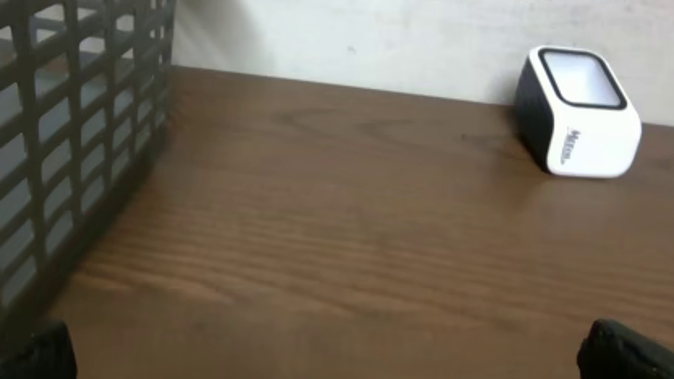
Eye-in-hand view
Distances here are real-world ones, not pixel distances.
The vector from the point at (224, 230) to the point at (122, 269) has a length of 72 mm.
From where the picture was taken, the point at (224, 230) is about 368 mm away.
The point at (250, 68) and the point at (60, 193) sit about 342 mm from each other.
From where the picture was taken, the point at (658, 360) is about 78 mm away.
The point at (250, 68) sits 581 mm from the camera.
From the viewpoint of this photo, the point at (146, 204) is 379 mm away.
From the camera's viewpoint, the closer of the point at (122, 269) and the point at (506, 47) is the point at (122, 269).
